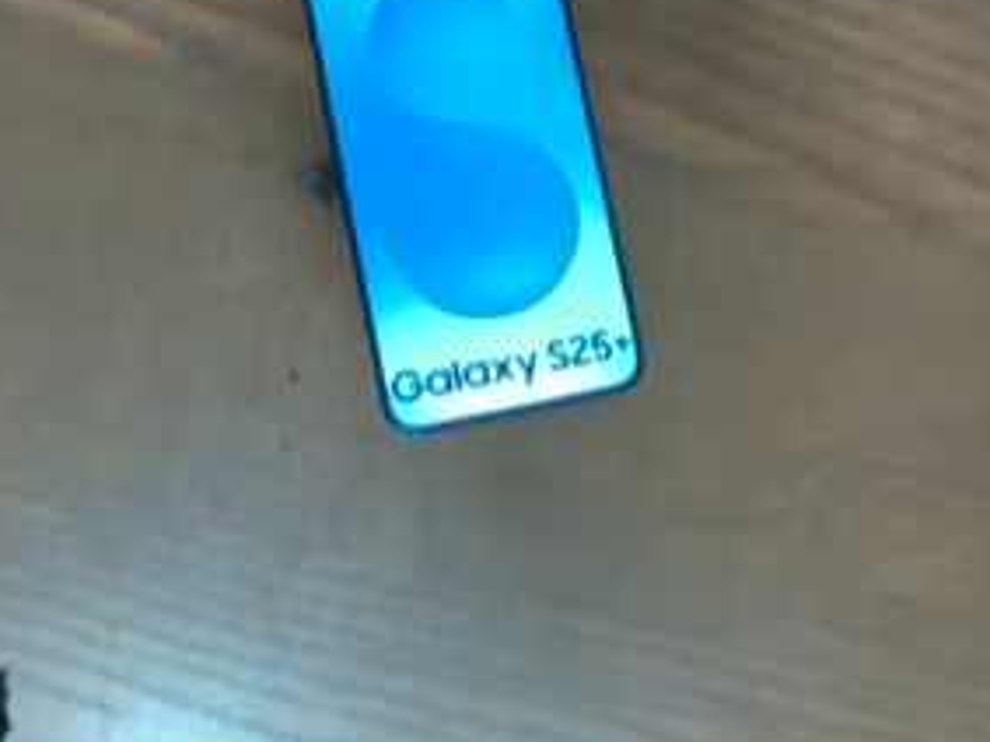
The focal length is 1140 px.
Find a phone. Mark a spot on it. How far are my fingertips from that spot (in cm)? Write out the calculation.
Where the fingertips would meet: at (522, 701), depth ~ 9.5 cm
Phone: at (491, 264), depth ~ 32.2 cm
Ahead = object depth - fingertip depth = 32.2 - 9.5 = 22.7 cm
Right of the fingertips ~ -1.1 cm
Down from the fingertips ~ -4.4 cm
Distance = sqrt(ahead**2 + right**2 + down**2) = sqrt(22.7**2 + (-1.1)**2 + (-4.4)**2) = 23.1 cm
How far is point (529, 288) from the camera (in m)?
0.323
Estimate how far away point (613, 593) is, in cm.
32.6
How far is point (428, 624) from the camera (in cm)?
31.8
